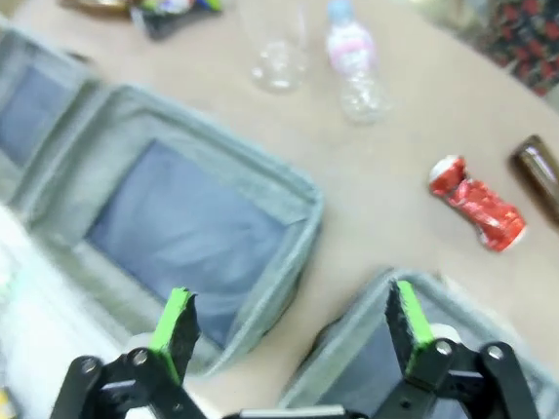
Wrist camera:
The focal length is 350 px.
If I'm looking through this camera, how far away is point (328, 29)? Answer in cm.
It's about 44.7 centimetres away.

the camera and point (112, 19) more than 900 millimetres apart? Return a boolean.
False

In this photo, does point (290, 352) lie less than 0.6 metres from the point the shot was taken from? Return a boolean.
True

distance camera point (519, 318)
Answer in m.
Its depth is about 0.354 metres.

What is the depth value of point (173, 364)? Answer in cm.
About 10.5 centimetres from the camera.

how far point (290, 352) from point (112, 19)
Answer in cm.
That's roughly 58.1 centimetres.

